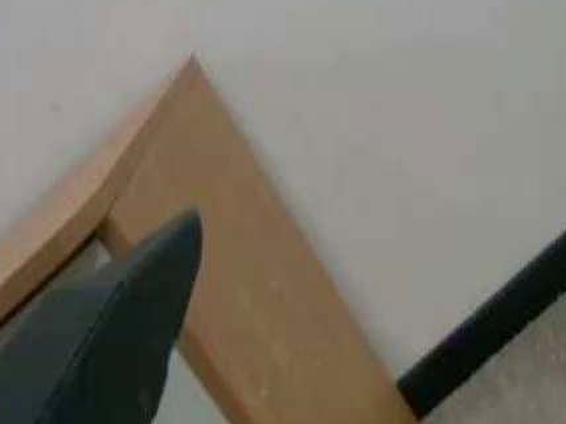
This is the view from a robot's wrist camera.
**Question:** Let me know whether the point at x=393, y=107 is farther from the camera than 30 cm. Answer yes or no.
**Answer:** Yes.

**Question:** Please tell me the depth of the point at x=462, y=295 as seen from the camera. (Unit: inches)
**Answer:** 31.7

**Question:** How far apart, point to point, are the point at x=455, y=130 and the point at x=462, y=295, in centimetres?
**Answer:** 16.7

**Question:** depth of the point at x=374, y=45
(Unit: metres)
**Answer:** 0.718

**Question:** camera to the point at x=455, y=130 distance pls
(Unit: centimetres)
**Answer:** 74.3

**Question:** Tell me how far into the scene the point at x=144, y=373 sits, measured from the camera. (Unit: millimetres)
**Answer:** 111

